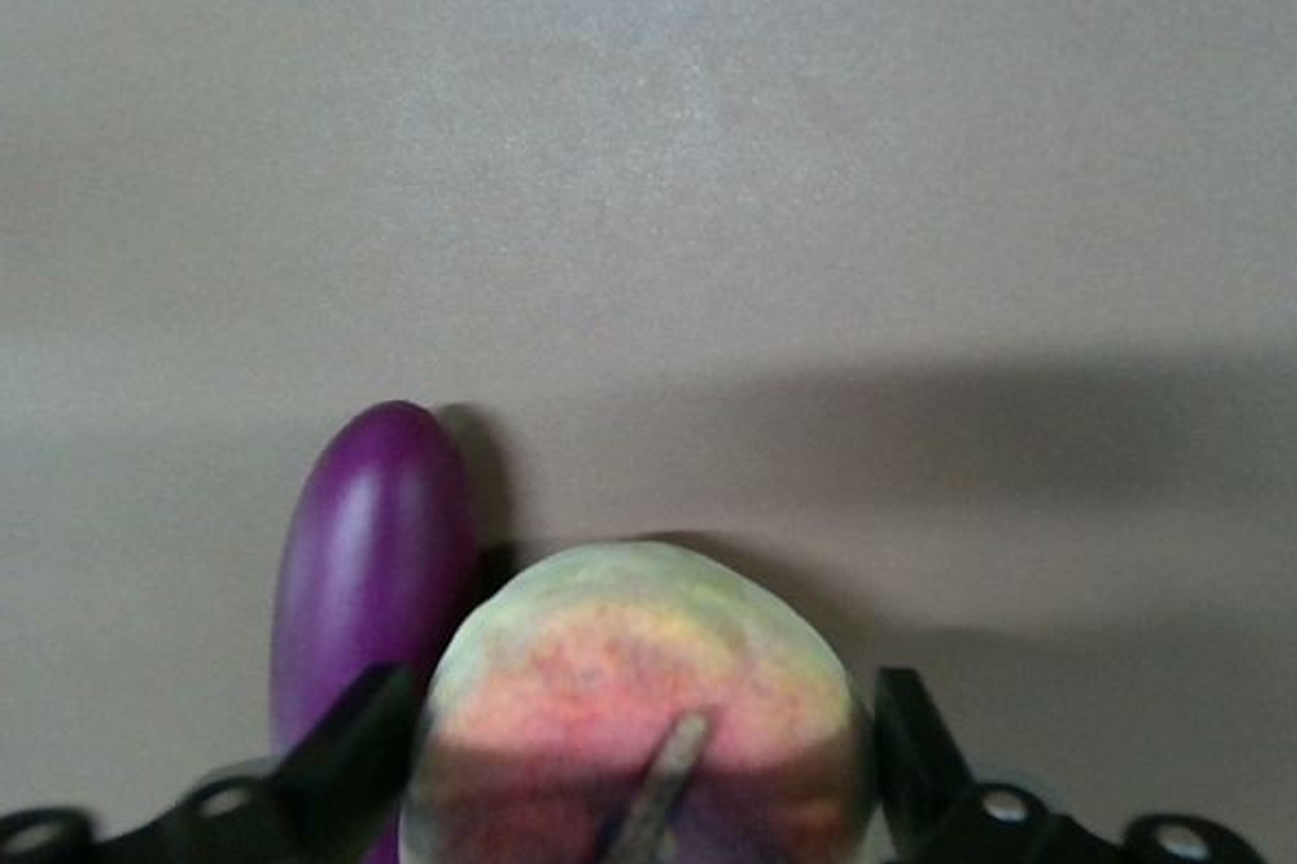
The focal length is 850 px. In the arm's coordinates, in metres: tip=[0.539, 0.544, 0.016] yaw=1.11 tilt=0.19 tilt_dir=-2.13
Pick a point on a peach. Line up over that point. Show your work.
Peach: at (639, 729)
Where the gripper would land: (649, 692)
Gap right in the picture ≈ 0.007 m
Gap up in the picture ≈ 0.011 m (measured in the arm's xy plane; from this camera angle, the point appears below the landing spot)
Picture right, in the arm's axes = (cos(yaw), sin(yaw)) = (cos(1.11), sin(1.11)) = (0.445, 0.896)
Picture up, in the arm's axes = (-sin(yaw), cos(yaw)) = (-0.896, 0.445)
Move = gap right × picture right + gap up × picture up = 0.007 × (0.445, 0.896) + 0.011 × (-0.896, 0.445) = (-0.007, 0.011) m
Goal = tip + move = (0.539, 0.544) + (-0.007, 0.011) = (0.532, 0.555) m
Distance to move = √((-0.007)² + 0.011²) = 0.013 m
Already lined up (within 0.02 m)? 0.013 < 0.02, so yes
